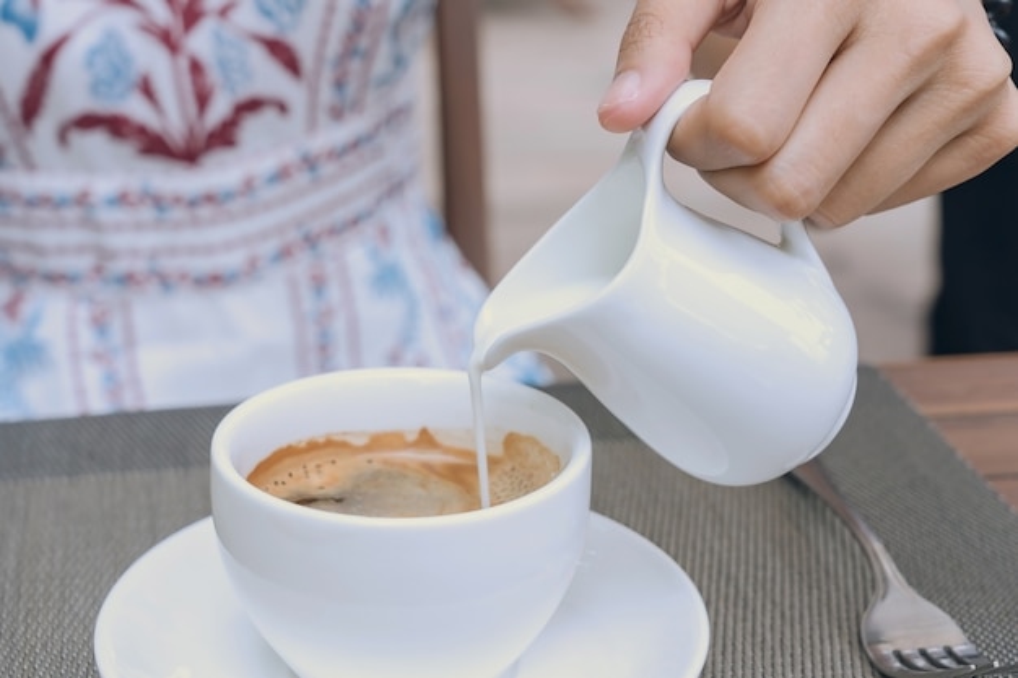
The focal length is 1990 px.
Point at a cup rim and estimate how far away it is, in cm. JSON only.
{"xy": [386, 521], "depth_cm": 43.7}
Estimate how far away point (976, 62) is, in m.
0.50
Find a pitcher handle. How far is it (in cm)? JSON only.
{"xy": [656, 156], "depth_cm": 45.9}
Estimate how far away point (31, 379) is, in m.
0.72
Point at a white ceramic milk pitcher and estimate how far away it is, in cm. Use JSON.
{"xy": [682, 322], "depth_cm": 45.3}
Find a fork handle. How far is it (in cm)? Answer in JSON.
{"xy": [849, 519], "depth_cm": 55.5}
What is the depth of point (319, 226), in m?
0.74
